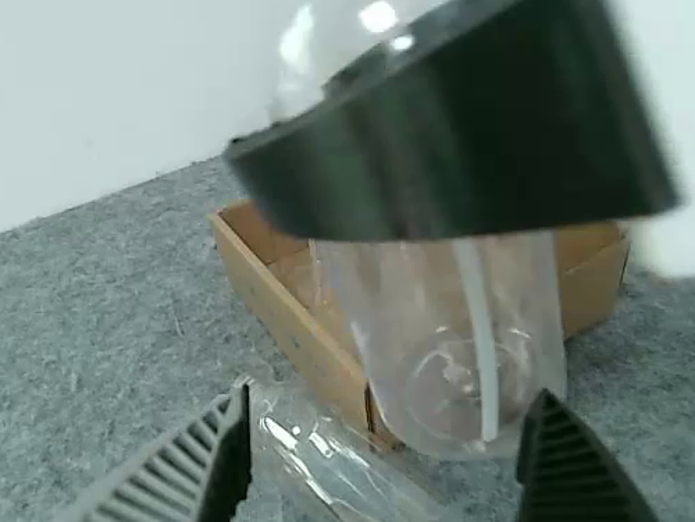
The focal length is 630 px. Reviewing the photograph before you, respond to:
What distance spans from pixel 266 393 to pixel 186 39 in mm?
269

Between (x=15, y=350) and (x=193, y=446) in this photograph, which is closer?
(x=193, y=446)

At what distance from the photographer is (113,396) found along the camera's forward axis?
314mm

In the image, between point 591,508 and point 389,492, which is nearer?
point 591,508

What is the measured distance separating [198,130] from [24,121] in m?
0.120

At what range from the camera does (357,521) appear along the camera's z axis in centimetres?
25.1

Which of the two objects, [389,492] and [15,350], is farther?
[15,350]

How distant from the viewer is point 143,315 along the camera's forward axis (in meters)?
0.359

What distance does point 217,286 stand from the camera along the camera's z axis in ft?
1.223

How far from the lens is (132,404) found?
1.013ft

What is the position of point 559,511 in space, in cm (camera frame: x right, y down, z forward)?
(3.1, 3.7, 9.2)

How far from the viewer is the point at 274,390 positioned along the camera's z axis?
0.307m

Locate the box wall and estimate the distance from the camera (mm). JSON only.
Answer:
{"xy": [275, 288], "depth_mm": 289}

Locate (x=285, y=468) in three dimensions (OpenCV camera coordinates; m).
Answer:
(-0.027, 0.092, 0.273)

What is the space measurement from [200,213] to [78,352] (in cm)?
13.3

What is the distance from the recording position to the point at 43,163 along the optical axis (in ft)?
1.424

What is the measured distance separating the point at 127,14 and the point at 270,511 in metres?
0.330

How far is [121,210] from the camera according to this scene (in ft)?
1.464
